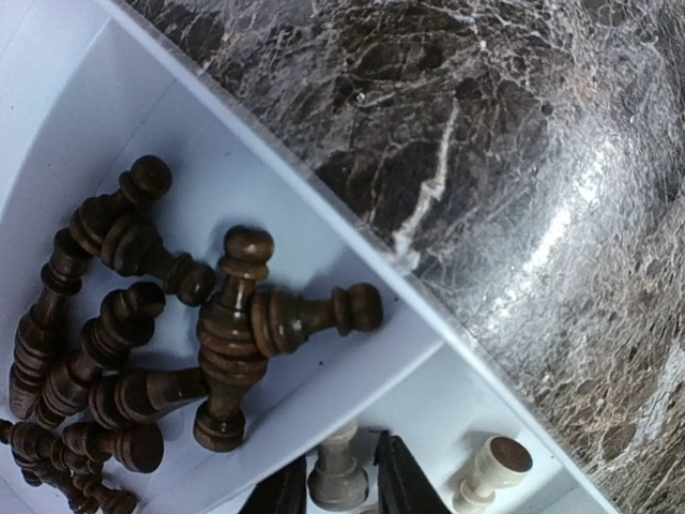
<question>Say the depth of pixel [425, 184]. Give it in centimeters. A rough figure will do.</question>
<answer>Around 8 centimeters.</answer>
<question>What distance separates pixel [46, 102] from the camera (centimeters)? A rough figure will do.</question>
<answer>Around 8 centimeters.</answer>
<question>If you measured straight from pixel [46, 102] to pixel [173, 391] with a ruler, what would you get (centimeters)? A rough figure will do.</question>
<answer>Around 10 centimeters.</answer>
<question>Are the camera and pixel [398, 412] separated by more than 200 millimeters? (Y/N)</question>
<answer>N.</answer>
